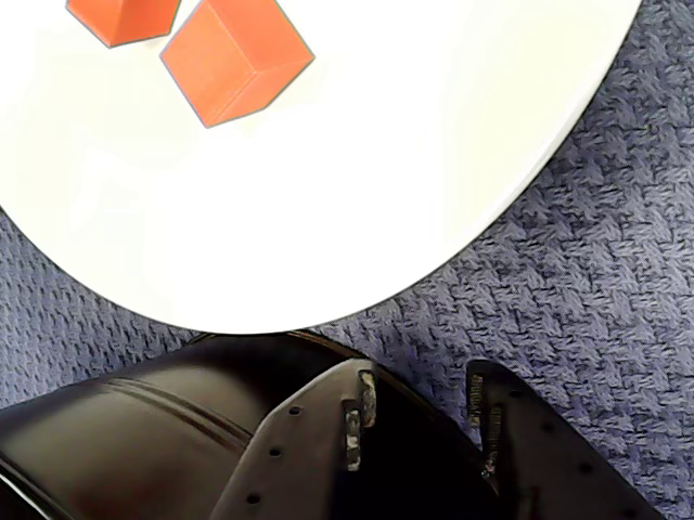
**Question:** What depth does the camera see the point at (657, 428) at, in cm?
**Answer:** 13.1 cm

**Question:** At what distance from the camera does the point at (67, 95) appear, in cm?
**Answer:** 17.8 cm

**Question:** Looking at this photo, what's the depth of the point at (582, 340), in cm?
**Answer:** 13.6 cm

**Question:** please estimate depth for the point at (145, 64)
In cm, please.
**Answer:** 17.8 cm

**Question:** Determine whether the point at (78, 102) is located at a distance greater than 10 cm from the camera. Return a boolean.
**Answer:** true

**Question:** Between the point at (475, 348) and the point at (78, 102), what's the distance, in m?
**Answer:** 0.158 m

